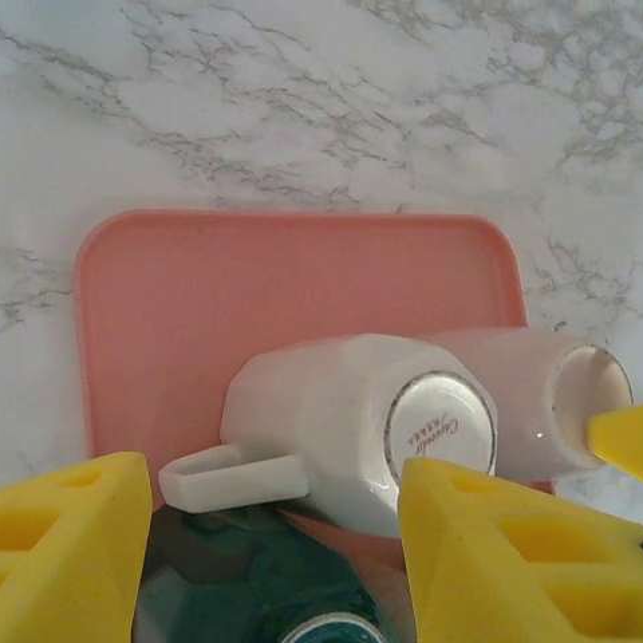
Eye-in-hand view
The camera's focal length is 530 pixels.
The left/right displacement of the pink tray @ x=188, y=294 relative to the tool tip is 4.5 centimeters left.
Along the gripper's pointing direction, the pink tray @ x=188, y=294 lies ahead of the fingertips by 16.3 centimeters.
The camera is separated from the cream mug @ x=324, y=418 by 17.5 centimeters.
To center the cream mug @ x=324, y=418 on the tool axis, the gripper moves 1.6 centimeters right and 4.2 centimeters down.
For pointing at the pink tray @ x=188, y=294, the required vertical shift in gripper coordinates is down.
